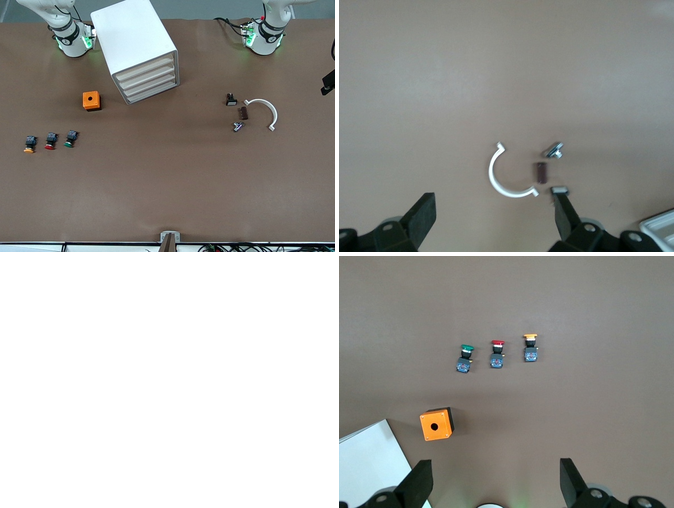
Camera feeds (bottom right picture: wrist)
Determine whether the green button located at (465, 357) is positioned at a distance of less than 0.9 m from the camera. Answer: Yes
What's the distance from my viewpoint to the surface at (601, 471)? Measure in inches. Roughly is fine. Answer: 27 in
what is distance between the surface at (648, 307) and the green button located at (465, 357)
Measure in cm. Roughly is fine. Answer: 55 cm
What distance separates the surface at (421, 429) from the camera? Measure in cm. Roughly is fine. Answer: 69 cm
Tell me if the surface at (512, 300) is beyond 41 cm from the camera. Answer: Yes
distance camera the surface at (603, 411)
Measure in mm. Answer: 666 mm
